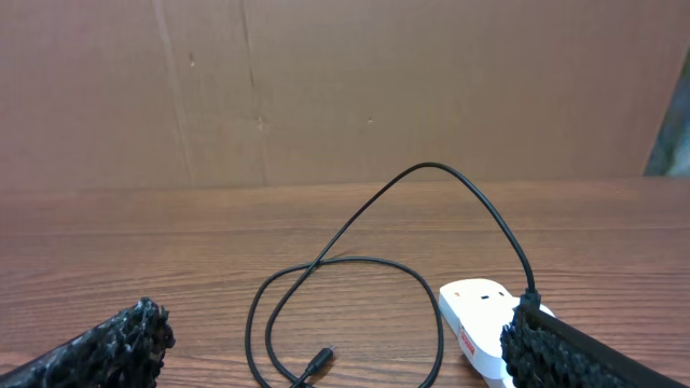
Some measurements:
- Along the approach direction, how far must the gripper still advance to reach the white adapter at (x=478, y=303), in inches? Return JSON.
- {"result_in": 6.9}
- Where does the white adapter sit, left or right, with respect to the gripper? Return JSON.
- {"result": "right"}
